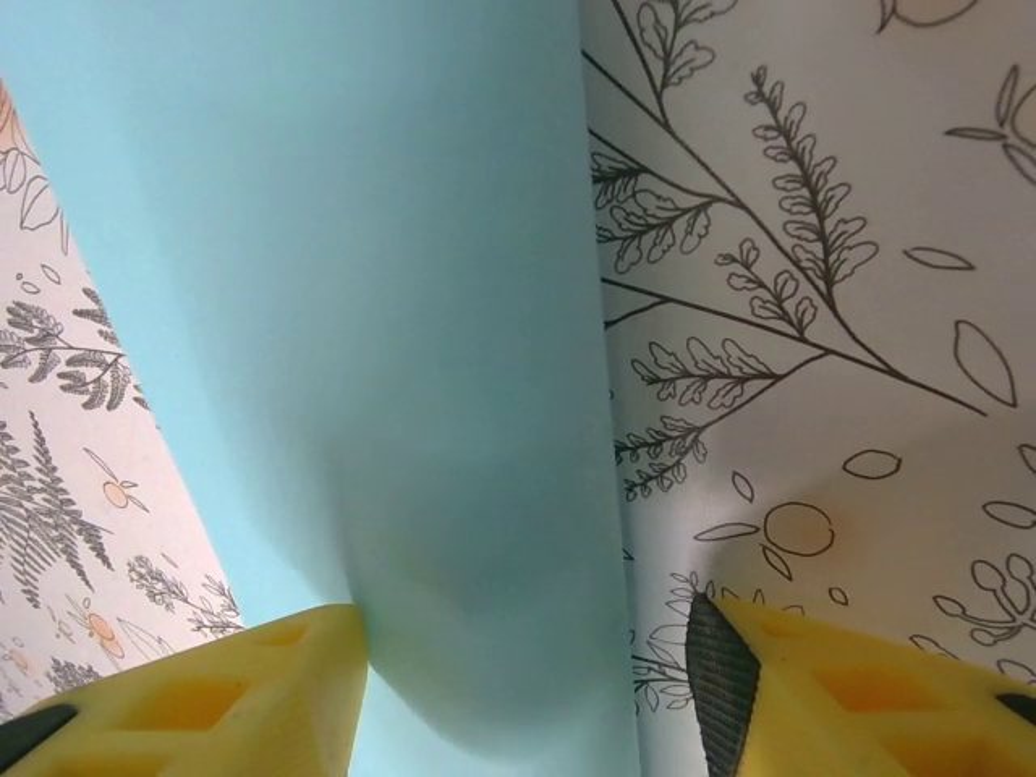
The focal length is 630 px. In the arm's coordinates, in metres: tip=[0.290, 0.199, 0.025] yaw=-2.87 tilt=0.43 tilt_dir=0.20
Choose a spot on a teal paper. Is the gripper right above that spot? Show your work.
Teal paper: at (326, 198)
Spot straight below the gripper: (547, 600)
Gap right in the picture ≈ -0.030 m
Gap up in the picture ≈ 0.060 m
Picture right, in the arm's axes = (cos(yaw), sin(yaw)) = (cos(-2.87), sin(-2.87)) = (-0.963, -0.268)
Picture up, in the arm's axes = (-sin(yaw), cos(yaw)) = (0.268, -0.963)
Move = gap right × picture right + gap up × picture up = -0.030 × (-0.963, -0.268) + 0.060 × (0.268, -0.963) = (0.045, -0.050) m
Goal = tip + move = (0.290, 0.199) + (0.045, -0.050) = (0.335, 0.149) m
Length of the move = √(0.045² + (-0.050)²) = 0.067 m
Lined up (within 0.02 m)? 0.067 ≥ 0.02, so no
